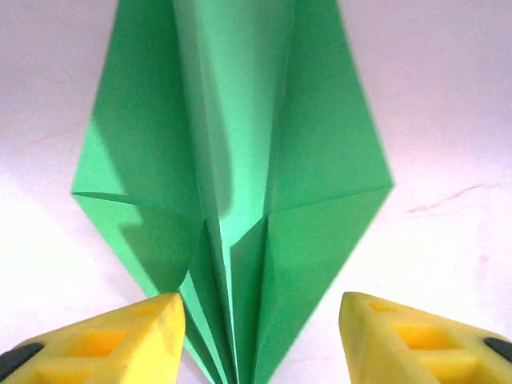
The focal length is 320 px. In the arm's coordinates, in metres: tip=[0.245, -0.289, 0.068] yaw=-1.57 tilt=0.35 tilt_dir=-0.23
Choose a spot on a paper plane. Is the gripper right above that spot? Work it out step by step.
Paper plane: at (233, 177)
Going straight down, the gripper lands at: (255, 272)
Offset right in the image: about -0.007 m
Offset up in the image: about 0.037 m
Image right, in the arm's axes = (cos(yaw), sin(yaw)) = (cos(-1.57), sin(-1.57)) = (0.001, -1.000)
Image up, in the arm's axes = (-sin(yaw), cos(yaw)) = (1.000, 0.001)
Move = offset right * image right + offset up * image up = -0.007 * (0.001, -1.000) + 0.037 * (1.000, 0.001) = (0.037, 0.007) m
Goal = tip + move = (0.245, -0.289) + (0.037, 0.007) = (0.282, -0.282) m
Length of the move = sqrt(0.037^2 + 0.007^2) = 0.038 m
Lined up (within 0.02 m)? 0.038 >= 0.02, so no
